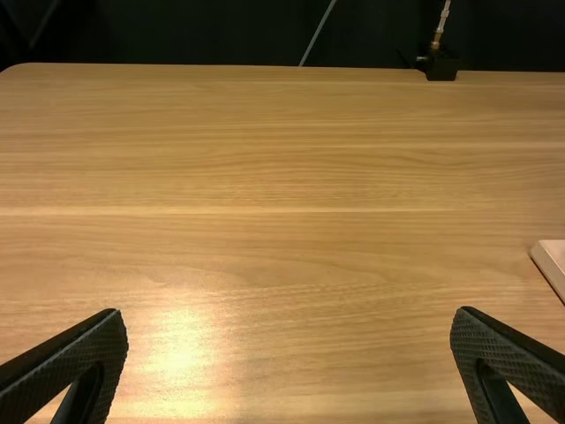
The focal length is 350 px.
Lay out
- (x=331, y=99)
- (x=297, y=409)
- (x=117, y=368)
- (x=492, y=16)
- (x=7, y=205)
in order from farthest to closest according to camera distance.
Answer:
(x=492, y=16)
(x=331, y=99)
(x=7, y=205)
(x=297, y=409)
(x=117, y=368)

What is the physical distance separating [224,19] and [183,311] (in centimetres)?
50.7

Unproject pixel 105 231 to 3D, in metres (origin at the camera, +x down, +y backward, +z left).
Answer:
(0.018, -0.286, 0.150)

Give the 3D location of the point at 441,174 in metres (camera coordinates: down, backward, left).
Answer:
(-0.038, -0.361, -0.164)

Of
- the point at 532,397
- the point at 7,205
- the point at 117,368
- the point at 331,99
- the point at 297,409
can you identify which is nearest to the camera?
the point at 532,397

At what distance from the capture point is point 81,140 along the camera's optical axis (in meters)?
0.388

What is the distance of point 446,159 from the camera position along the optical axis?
383mm

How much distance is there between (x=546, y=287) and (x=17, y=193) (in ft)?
1.499

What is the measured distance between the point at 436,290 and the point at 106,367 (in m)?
0.237

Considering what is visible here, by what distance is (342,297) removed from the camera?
9.72 inches

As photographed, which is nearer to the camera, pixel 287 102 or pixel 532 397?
pixel 532 397

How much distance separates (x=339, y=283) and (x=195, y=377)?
116mm

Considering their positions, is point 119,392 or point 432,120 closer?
point 119,392

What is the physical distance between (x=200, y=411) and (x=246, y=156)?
0.820ft

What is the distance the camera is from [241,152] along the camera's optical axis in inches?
14.98

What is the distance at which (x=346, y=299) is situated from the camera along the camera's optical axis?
24.6 centimetres

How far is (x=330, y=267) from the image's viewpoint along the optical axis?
26.6 centimetres

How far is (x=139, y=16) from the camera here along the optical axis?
55.3 centimetres

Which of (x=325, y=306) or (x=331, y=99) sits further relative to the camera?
(x=331, y=99)

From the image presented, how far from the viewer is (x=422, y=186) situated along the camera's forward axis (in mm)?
345

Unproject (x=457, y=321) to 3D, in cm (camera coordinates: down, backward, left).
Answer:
(2.6, -7.9, -4.0)

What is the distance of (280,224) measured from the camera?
0.980ft

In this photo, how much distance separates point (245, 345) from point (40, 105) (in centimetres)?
43.4
